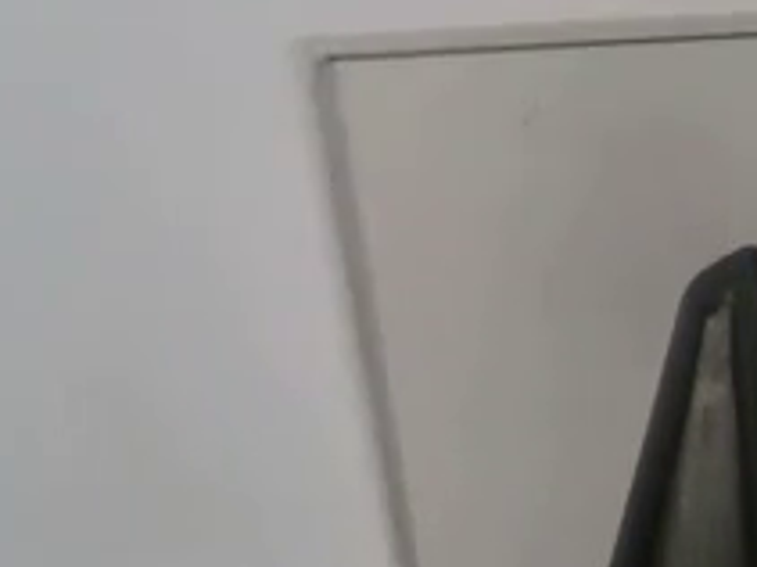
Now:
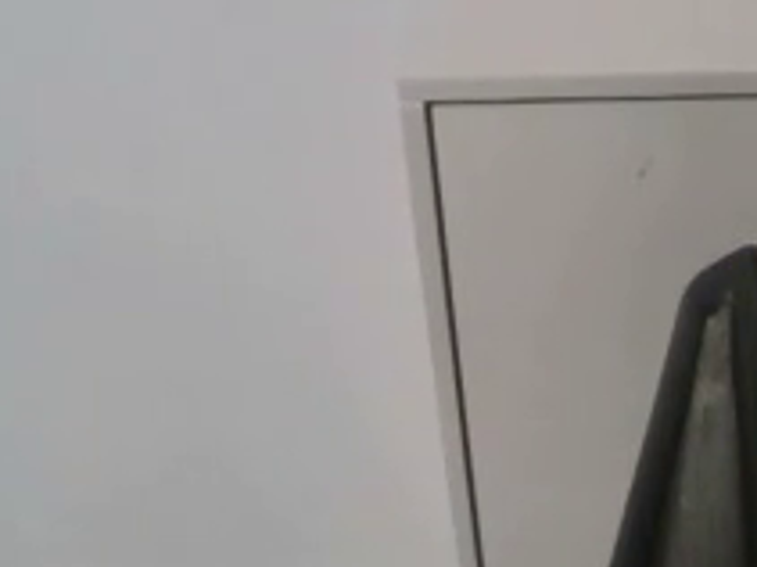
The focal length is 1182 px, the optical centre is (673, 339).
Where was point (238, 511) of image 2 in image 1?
[165, 497]
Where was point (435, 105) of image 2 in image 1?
[337, 60]
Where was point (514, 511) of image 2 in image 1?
[433, 455]
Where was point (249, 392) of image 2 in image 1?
[169, 377]
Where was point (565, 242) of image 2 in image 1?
[464, 188]
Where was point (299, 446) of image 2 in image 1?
[222, 428]
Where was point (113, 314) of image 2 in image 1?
[28, 304]
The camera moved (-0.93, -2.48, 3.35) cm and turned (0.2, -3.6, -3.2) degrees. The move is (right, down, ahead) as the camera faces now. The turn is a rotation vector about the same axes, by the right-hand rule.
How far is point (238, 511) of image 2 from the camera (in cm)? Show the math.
In image 1: (165, 497)
Lens distortion: small
Corrected for the turn = (165, 497) rotated by (-0.2, 3.6, 3.2) degrees = (243, 471)
Parallax in y = 471 - 511 = -40 px
Pixels from centre = 471 - 339 = 132 px
Depth = (focal length · move down - pixels from centre · move ahead) / parallax = (1182 · (-2.48) - 132 · 3.35) / (-40) = (-2931.36 - 442.2) / (-40) = -3373.56 / (-40) = 84.3 cm
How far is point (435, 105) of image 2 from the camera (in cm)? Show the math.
In image 1: (337, 60)
Lens distortion: small
Corrected for the turn = (337, 60) rotated by (-0.2, 3.6, 3.2) degrees = (432, 53)
Parallax in y = 53 - 105 = -52 px
Pixels from centre = 53 - 339 = -286 px
Depth = (focal length · move down - pixels from centre · move ahead) / parallax = (1182 · (-2.48) - (-286) · 3.35) / (-52) = (-2931.36 - (-958.1)) / (-52) = -1973.26 / (-52) = 37.9 cm
